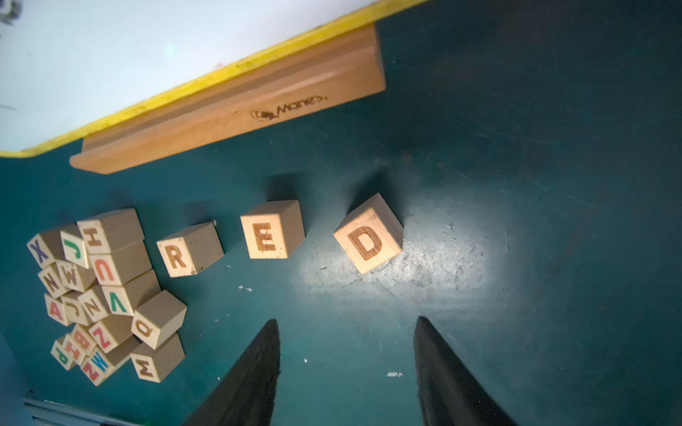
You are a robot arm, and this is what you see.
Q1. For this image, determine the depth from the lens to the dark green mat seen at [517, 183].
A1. 13.8 cm

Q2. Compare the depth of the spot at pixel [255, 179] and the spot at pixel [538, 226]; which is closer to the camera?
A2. The spot at pixel [538, 226]

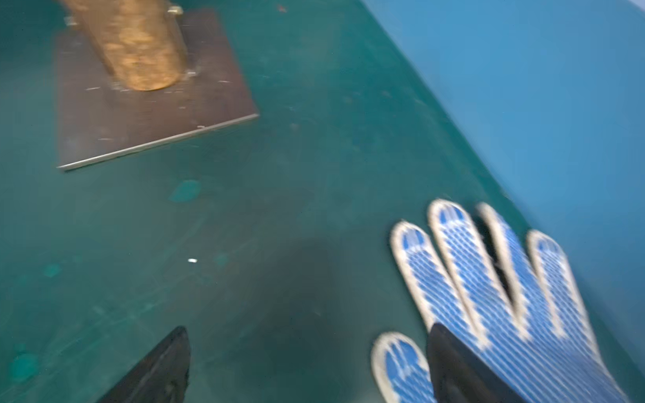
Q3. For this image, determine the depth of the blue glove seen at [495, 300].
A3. 19.3 cm

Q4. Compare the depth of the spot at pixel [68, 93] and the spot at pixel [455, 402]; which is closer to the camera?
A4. The spot at pixel [455, 402]

